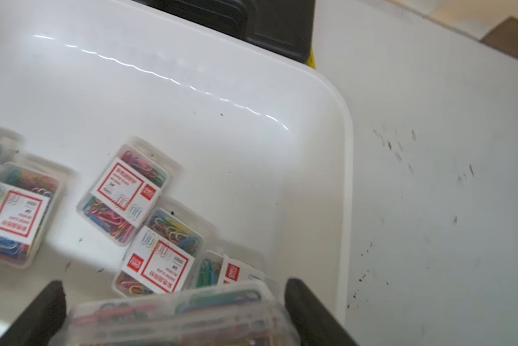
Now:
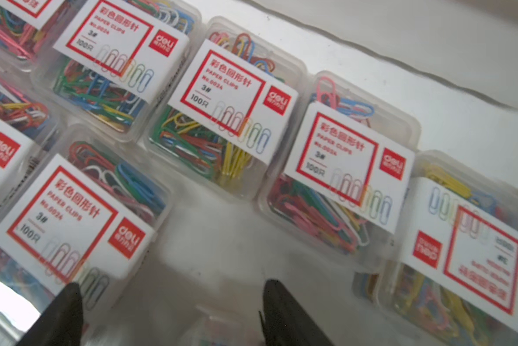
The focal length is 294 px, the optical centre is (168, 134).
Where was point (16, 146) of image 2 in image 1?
out of view
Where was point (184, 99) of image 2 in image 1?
out of view
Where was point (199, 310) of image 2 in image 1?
out of view
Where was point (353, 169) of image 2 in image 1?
out of view
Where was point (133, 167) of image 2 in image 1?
out of view
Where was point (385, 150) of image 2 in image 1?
out of view
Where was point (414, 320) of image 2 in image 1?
out of view
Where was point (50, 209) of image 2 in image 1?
out of view
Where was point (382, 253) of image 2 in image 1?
out of view
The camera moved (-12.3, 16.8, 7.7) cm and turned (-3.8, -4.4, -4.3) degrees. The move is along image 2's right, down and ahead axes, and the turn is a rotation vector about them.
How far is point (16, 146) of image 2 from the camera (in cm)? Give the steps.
Match in image 1: out of view, so can't triangulate
Estimated depth ≈ 11.6 cm
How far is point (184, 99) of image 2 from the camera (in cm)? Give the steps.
Match in image 1: out of view, so can't triangulate
Estimated depth ≈ 12.8 cm
